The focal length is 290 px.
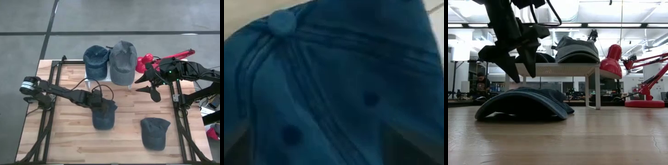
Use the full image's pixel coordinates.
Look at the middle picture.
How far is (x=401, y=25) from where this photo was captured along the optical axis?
168 millimetres

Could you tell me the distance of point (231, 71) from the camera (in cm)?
15.9

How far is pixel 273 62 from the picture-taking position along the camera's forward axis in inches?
6.57

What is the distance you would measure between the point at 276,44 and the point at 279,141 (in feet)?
0.19

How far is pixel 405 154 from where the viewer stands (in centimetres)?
9.0

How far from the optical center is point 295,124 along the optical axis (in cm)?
16.5

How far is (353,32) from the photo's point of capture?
6.79 inches

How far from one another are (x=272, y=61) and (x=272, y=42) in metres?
0.01

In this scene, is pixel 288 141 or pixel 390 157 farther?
pixel 288 141

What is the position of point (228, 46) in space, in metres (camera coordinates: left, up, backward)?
(0.062, 0.021, -0.163)

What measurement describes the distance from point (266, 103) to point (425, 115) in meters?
0.09

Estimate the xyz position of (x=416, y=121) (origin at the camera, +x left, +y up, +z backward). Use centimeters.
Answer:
(-4.7, -2.2, -17.4)

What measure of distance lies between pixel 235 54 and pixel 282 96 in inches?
1.47

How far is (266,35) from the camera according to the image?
6.68 inches

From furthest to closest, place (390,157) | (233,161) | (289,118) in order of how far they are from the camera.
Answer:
1. (289,118)
2. (390,157)
3. (233,161)

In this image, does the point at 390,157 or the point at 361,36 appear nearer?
the point at 390,157

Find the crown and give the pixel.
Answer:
(307,122)

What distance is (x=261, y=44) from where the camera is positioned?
16.8 centimetres
